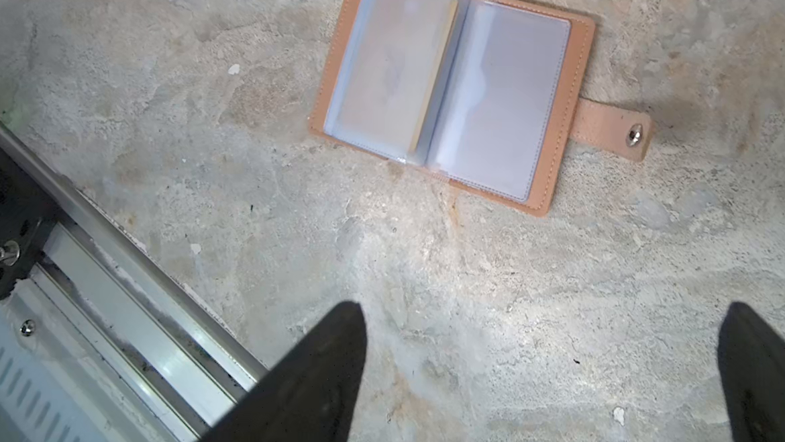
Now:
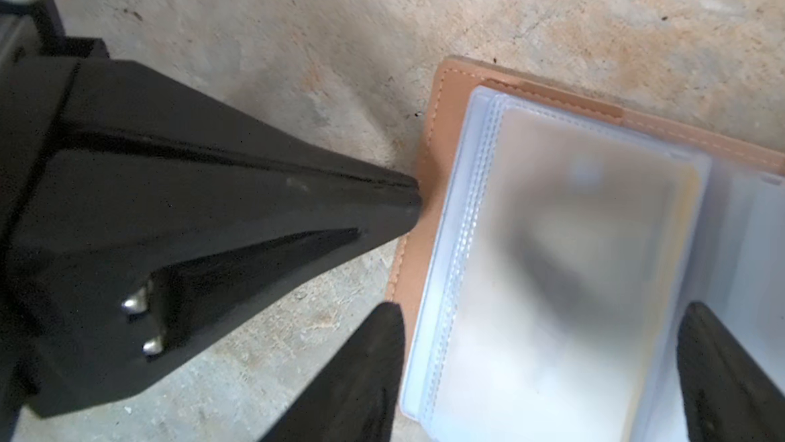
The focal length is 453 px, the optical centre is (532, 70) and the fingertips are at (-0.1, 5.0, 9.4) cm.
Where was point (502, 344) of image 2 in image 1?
[371, 87]
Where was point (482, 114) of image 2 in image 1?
out of view
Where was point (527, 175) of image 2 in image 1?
[392, 10]
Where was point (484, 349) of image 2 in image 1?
[366, 92]
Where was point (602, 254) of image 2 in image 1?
[416, 42]
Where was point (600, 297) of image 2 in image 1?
[414, 61]
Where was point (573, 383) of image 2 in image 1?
[400, 102]
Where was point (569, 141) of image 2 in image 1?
out of view
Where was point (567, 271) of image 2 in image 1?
[400, 51]
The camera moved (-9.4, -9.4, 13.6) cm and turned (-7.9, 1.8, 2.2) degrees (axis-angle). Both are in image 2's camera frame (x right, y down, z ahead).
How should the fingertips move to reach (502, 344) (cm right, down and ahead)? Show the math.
Same point in image 1: (371, 87)
Lens distortion: small
With the camera's turn undone = (371, 87) rotated by (7.9, -1.8, -2.2) degrees = (354, 31)
Shift in y = 31 - 344 = -313 px
Pixels from centre = 31 - 70 = -39 px
Depth = (focal length * move down - pixels from centre * move ahead) / shift = (453 * (-9.4) - (-39) * 13.6) / (-313) = (-4258.2 - (-530.4)) / (-313) = -3727.8 / (-313) = 11.9 cm
Right of the camera: about -0.8 cm
Down from the camera: about 6.7 cm
Offset = (right, down, depth) - fingertips = (-0.8, 6.7, 11.9) - (-0.1, 5.0, 9.4) = (-0.7, 1.7, 2.5) cm
Between the fingers? no
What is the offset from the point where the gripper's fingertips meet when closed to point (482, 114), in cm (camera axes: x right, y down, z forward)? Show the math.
Same point in image 1: out of view, so can't triangulate
Estimated depth: about 13.3 cm
Right of the camera = (x - centre x) * depth / focal length = (482 - 532) * 13.3 / 453 = -1.5 cm
Down from the camera = (y - centre y) * depth / focal length = (114 - 70) * 13.3 / 453 = 1.3 cm
Offset = (right, down, depth) - fingertips = (-1.5, 1.3, 13.3) - (-0.1, 5.0, 9.4) = (-1.4, -3.7, 3.9) cm
Between the fingers? no
